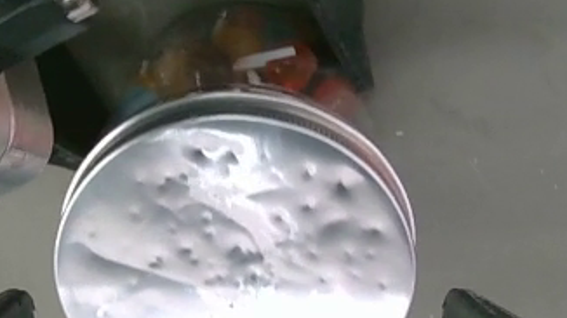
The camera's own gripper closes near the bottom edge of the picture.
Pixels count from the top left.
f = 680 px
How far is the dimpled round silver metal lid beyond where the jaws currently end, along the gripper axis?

0.016 m

